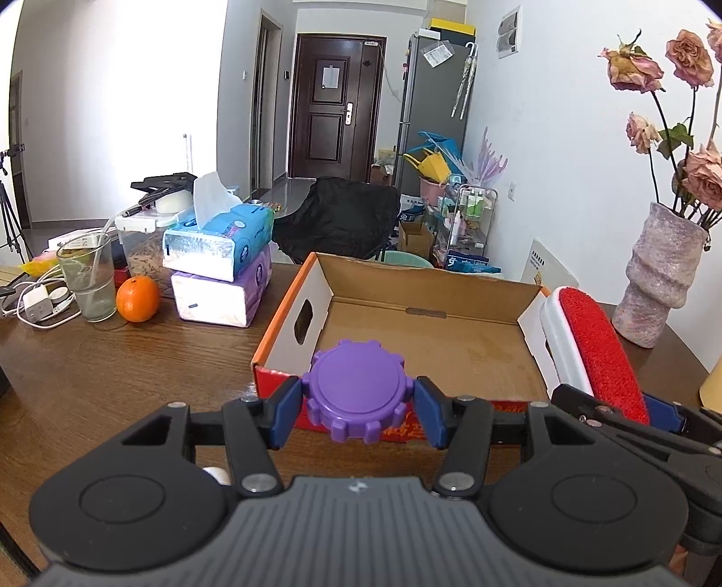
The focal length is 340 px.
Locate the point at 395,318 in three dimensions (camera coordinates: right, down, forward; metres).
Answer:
(0.046, 0.022, 0.440)

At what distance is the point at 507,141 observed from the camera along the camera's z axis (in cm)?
167.4

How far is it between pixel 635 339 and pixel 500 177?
5.244 feet

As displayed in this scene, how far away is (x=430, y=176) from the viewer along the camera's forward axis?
93.69 inches

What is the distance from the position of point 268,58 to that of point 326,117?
1167 mm

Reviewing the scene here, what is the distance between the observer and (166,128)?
208.3cm

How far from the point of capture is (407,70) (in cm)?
230.6

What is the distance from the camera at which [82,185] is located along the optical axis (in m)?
2.278

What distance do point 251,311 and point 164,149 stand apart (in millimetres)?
2578

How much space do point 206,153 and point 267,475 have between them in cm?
270.9

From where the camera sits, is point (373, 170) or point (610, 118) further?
point (373, 170)

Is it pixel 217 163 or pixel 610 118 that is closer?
pixel 610 118

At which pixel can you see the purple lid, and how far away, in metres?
[355,389], 0.140 metres

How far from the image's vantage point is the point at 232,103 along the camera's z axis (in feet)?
7.552

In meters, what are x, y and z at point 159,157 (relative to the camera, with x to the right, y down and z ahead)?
(-1.622, -1.160, 2.201)

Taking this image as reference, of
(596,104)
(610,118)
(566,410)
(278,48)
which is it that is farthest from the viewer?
(278,48)

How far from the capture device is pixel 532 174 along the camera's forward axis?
1.387 metres

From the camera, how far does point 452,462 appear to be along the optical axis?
67 millimetres
